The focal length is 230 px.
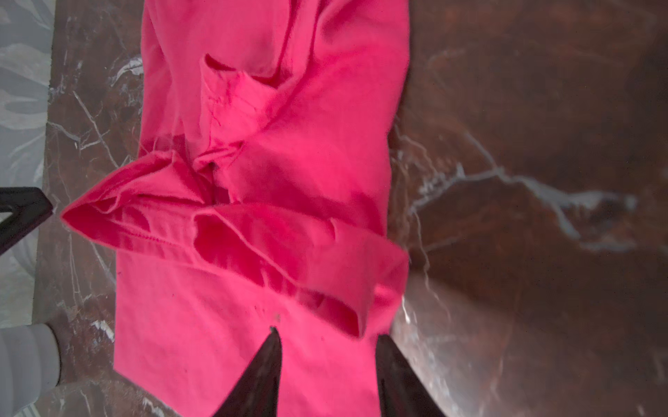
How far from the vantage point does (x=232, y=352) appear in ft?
0.515

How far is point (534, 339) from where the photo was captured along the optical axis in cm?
10.2

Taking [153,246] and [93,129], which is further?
[93,129]

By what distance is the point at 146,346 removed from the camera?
0.193m

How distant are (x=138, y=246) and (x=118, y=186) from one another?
1.72 inches

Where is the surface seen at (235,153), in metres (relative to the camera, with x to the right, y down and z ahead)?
(-0.058, -0.034, 0.153)

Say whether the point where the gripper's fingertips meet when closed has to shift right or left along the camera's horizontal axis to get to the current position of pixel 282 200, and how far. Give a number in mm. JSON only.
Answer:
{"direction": "left", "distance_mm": 25}

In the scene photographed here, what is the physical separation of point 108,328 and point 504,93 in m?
0.408

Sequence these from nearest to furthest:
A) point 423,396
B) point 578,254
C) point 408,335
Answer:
point 423,396
point 578,254
point 408,335

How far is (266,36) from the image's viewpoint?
0.487 feet

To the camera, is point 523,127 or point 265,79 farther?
point 265,79

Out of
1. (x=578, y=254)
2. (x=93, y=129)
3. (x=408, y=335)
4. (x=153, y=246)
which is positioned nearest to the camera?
(x=578, y=254)

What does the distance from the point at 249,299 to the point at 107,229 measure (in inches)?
4.99

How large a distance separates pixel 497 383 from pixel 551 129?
0.108m

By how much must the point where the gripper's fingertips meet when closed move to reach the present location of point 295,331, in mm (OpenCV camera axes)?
(-17, 18, 48)

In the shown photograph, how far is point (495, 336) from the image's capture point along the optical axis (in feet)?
0.356

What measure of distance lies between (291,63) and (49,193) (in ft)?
1.425

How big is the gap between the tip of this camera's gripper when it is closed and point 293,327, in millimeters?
54

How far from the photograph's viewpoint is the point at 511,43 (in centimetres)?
10.3

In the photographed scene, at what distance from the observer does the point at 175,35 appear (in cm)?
17.9

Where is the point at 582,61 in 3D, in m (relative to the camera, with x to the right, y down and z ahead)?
(0.102, -0.056, 0.093)

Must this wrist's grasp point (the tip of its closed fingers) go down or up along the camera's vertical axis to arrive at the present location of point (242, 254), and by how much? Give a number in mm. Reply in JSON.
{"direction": "up", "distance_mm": 27}

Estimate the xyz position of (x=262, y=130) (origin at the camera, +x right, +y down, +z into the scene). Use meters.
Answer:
(-0.038, -0.045, 0.142)

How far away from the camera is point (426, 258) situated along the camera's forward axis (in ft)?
0.395

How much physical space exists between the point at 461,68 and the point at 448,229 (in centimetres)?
7.2

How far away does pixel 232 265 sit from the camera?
135 millimetres

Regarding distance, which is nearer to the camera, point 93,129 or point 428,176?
point 428,176
